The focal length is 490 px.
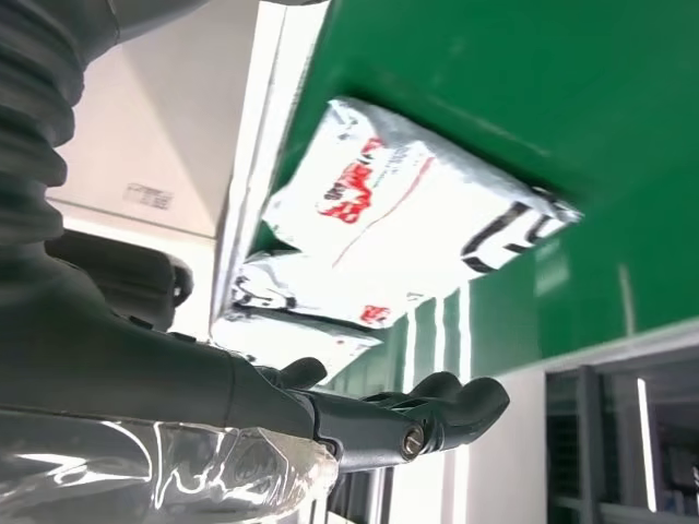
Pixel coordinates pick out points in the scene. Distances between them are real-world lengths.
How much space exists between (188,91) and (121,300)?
14.87 inches

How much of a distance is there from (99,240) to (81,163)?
123 millimetres

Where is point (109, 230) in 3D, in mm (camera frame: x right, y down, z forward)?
(-361, -47, 753)

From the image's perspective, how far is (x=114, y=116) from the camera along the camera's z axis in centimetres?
80.9

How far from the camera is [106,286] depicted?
0.765m

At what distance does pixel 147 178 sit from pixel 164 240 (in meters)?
0.109

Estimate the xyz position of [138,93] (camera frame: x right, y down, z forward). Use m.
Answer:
(-0.354, -0.285, 0.833)

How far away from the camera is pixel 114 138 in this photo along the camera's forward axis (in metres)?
0.797

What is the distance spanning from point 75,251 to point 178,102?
302 mm

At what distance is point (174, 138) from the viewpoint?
2.710ft

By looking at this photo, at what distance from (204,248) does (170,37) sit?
406 mm

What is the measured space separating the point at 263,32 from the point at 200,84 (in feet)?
1.758

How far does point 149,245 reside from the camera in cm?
77.4

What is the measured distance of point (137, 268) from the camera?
786mm

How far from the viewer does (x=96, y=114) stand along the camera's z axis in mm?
802

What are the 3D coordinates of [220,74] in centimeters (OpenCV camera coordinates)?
(-23.4, -34.1, 89.3)

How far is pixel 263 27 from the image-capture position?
15.32 inches

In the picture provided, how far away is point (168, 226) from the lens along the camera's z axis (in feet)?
2.547
